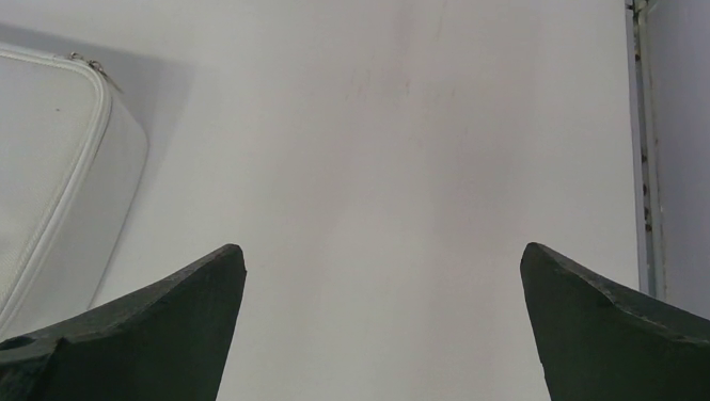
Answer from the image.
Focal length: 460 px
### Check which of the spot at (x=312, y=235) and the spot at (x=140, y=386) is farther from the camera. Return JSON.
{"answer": "spot at (x=312, y=235)"}

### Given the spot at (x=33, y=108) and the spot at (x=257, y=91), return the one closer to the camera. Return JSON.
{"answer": "spot at (x=33, y=108)"}

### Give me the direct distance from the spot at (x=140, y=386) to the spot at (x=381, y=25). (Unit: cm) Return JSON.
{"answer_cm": 46.7}

